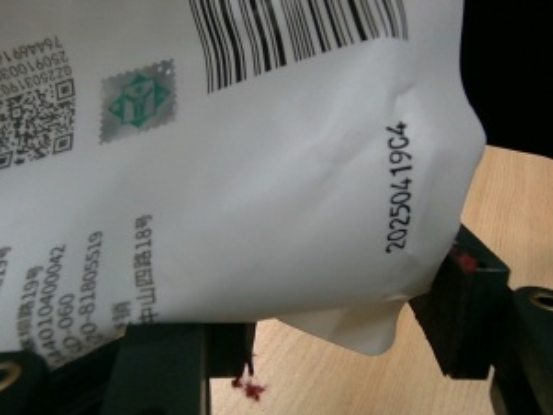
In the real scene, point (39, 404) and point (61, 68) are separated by 6 cm, point to point.
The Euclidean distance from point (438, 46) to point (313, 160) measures 3 cm.
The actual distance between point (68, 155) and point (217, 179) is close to 3 cm.
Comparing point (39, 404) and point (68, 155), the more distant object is point (68, 155).
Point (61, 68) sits 8 cm from the camera.
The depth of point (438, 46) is 7 cm.
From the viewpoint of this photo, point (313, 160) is 6 cm away.
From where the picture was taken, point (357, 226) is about 6 cm away.
